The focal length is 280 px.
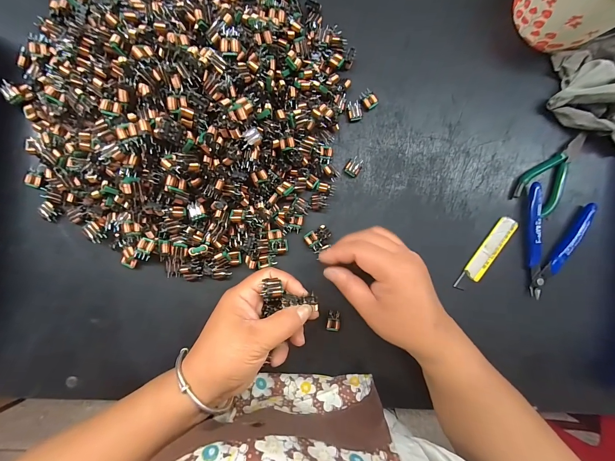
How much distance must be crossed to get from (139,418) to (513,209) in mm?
408

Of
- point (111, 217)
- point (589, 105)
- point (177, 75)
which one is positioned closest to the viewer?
point (177, 75)

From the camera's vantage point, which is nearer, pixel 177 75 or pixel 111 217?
pixel 177 75

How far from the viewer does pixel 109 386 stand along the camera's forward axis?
0.262 m

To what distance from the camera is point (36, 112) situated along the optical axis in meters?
0.271

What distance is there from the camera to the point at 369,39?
1.019 feet

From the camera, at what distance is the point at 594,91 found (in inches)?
11.25

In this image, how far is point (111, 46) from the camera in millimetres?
214

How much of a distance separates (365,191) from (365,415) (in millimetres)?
212

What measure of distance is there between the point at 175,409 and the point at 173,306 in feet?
0.332

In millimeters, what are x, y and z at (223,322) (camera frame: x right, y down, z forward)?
(-68, 73, 223)

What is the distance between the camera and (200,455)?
0.177m

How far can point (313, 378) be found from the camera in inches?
10.83

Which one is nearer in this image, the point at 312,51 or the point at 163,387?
the point at 163,387

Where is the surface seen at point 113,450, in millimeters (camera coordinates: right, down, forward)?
(-137, 155, 196)

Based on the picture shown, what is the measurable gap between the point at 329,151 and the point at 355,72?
0.317 feet

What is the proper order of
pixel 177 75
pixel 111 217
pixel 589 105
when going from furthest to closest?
pixel 589 105 > pixel 111 217 > pixel 177 75

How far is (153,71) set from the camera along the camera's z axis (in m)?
0.214

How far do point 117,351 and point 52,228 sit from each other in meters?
0.138

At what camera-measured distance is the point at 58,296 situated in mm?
276

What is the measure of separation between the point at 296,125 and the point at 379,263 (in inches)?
5.66

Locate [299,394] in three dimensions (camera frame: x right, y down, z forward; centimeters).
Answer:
(-0.8, 15.9, 26.8)

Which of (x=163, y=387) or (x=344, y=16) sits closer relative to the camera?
(x=163, y=387)
